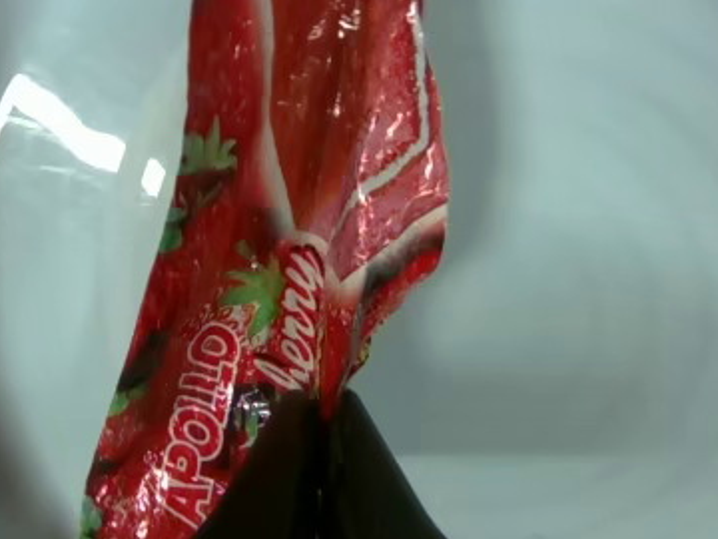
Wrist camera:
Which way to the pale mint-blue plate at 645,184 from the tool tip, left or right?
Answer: right
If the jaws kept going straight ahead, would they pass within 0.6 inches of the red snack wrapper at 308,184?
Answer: no
